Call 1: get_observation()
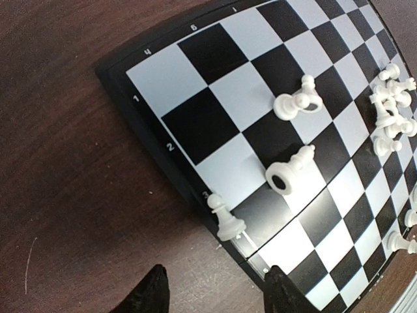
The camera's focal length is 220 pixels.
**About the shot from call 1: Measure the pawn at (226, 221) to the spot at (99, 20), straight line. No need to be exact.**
15 cm.

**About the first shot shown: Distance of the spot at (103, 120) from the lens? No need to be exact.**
12 cm.

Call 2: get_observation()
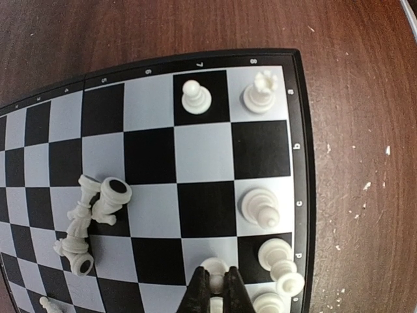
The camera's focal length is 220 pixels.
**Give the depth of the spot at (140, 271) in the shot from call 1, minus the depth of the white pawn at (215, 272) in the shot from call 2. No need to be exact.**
3 cm.

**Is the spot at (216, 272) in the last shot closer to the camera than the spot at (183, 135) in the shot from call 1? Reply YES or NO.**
YES.

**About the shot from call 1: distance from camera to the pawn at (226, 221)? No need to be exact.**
11 cm.

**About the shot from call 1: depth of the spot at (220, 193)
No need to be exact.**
12 cm.

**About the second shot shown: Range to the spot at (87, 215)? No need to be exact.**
11 cm.

